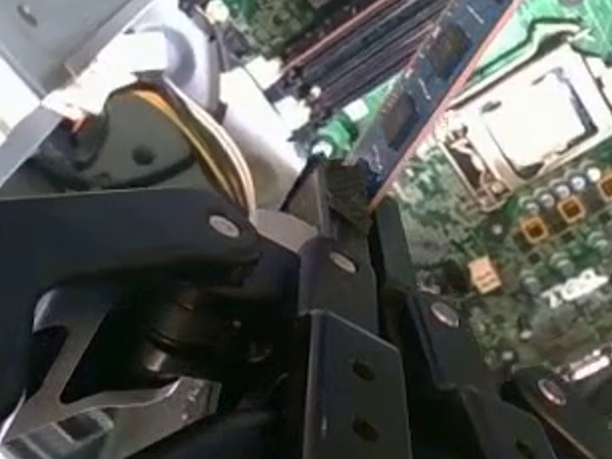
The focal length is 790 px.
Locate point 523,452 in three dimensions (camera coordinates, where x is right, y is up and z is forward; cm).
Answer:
(2.5, -2.6, 9.1)

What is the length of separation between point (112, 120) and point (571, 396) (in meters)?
0.280

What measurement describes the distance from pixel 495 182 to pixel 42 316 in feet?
0.926

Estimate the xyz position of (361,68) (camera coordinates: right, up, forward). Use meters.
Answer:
(0.023, 0.064, 0.319)

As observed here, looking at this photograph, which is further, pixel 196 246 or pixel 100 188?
pixel 100 188

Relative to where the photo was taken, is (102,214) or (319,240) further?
(319,240)

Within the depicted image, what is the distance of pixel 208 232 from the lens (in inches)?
4.27

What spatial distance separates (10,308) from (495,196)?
0.959 ft

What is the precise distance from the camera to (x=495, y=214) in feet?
1.159

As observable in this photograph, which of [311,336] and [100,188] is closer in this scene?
[311,336]

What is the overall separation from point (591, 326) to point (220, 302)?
314 millimetres

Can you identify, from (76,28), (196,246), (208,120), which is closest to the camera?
(196,246)

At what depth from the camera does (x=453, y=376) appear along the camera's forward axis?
10.7cm

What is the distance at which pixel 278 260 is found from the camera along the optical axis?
0.121 m

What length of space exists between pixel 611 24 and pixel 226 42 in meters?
0.154

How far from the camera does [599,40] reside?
0.315m

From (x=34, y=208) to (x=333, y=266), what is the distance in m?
0.046

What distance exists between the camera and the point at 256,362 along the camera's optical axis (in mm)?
111

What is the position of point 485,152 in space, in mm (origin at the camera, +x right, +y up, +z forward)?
(77, 33, 337)

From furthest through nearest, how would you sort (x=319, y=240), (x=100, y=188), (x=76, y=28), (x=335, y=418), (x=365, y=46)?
1. (x=100, y=188)
2. (x=365, y=46)
3. (x=76, y=28)
4. (x=319, y=240)
5. (x=335, y=418)

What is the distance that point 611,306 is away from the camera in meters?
0.374

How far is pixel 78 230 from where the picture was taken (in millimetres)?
94

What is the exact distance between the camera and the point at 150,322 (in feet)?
0.347
